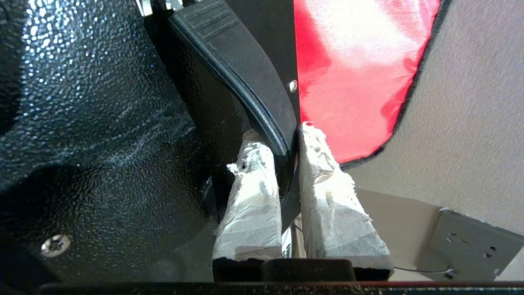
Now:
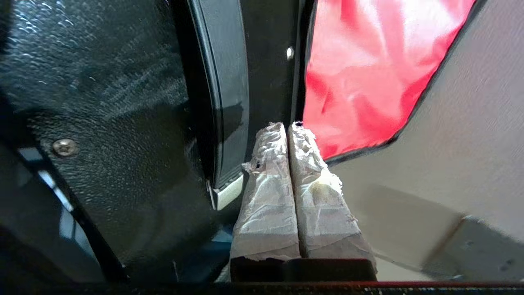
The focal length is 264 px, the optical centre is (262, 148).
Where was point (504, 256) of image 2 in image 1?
[485, 243]
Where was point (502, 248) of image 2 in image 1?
[482, 235]
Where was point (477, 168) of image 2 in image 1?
[437, 161]
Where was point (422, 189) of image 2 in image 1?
[396, 189]
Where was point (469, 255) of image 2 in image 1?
[455, 247]
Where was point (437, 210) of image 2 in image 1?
[415, 207]
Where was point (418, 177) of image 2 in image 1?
[390, 177]
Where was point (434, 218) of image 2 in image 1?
[414, 216]
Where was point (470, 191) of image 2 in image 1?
[438, 183]
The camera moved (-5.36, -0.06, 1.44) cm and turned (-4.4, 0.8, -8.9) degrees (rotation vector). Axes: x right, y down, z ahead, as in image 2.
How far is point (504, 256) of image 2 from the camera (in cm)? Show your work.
Same point in image 1: (485, 243)
Lens distortion: too large to triangulate
Depth by eye: about 36.1 cm
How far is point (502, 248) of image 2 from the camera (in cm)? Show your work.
Same point in image 1: (482, 235)
Lens distortion: too large to triangulate
Depth by eye: about 35.7 cm
